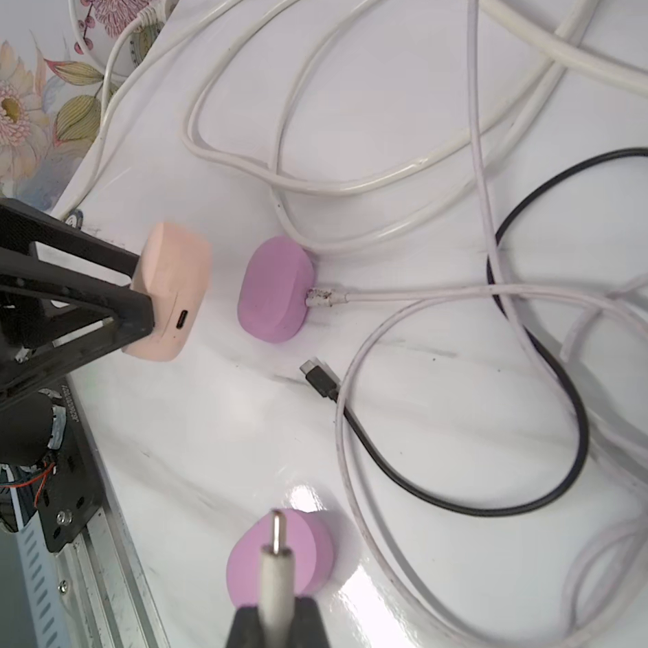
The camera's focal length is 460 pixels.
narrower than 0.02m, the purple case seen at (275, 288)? no
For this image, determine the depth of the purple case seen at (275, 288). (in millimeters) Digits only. 270
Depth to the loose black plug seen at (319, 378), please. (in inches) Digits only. 10.1
